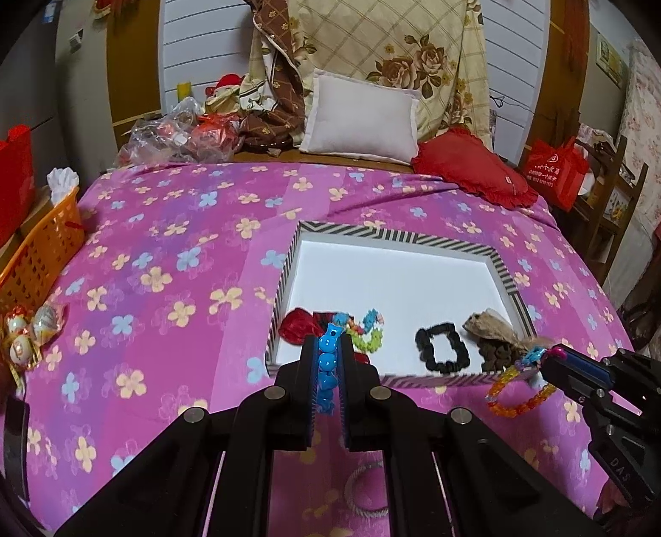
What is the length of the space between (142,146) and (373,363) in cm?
84.5

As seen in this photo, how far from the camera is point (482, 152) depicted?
682mm

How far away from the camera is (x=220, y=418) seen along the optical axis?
0.220ft

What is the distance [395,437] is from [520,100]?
1434 mm

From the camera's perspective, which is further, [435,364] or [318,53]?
[318,53]

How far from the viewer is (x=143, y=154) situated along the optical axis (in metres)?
0.592

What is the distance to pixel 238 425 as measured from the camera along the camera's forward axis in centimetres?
6.2

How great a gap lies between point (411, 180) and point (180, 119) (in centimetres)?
80.0

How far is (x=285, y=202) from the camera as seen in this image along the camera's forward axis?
0.484 meters

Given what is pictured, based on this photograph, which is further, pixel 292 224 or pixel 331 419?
pixel 292 224

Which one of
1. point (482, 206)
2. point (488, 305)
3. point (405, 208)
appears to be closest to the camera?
point (488, 305)

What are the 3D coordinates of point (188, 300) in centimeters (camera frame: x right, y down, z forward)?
(-18.2, 4.0, 29.7)

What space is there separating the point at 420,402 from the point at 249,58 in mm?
1111

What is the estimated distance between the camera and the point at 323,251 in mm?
382

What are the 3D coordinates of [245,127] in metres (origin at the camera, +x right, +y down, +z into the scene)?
(-0.282, -0.471, 0.750)

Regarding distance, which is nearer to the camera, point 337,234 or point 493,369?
point 493,369

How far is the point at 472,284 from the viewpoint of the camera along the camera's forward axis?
0.360m

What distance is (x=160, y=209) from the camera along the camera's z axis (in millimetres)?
447

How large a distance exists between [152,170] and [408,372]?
80.1cm

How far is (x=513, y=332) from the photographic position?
24.6 cm

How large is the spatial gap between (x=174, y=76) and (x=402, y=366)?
1.312m

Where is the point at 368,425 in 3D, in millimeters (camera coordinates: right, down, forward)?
(12, 47, 68)

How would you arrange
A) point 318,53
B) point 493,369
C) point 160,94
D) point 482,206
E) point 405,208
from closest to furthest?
point 493,369
point 405,208
point 482,206
point 318,53
point 160,94
